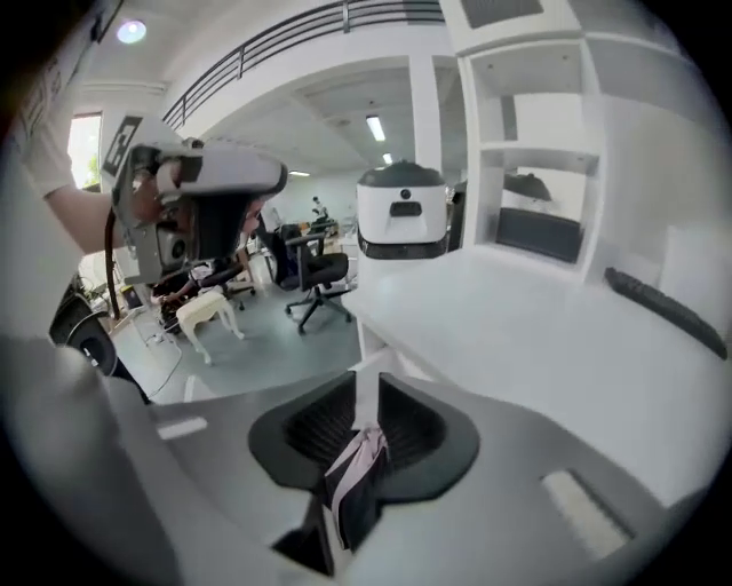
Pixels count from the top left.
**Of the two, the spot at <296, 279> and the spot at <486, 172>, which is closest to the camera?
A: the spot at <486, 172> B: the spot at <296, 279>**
A

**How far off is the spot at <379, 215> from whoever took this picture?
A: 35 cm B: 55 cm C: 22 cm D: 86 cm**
D

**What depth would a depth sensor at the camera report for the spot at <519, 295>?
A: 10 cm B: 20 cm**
B

